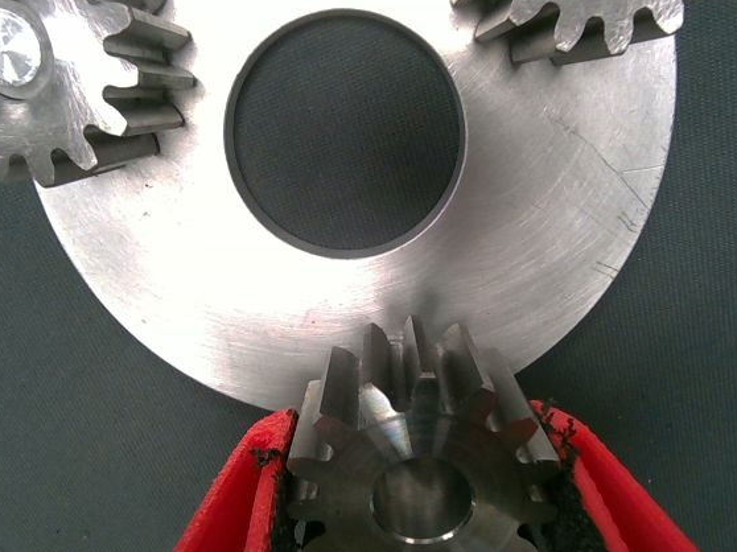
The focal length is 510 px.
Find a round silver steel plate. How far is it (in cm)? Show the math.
Pixel: (538, 227)
Opposite edges: (40, 192), (655, 192)
Apparent span = 655 - 40 = 615 px
Physical span ≈ 13.4 cm
Distance = focal length × physical span / apparent span = 510 × 13.4 / 615 = 11.1 cm
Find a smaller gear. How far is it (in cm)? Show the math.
Pixel: (423, 454)
Opposite edges: (292, 449), (555, 472)
Apparent span = √((555 - 292)² + (472 - 449)²) = 264 px
Physical span ≈ 4.0 cm
Distance = focal length × physical span / apparent span = 510 × 4.0 / 264 = 7.7 cm
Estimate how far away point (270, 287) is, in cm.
11.7
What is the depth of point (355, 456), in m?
0.075
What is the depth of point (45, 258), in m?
0.121
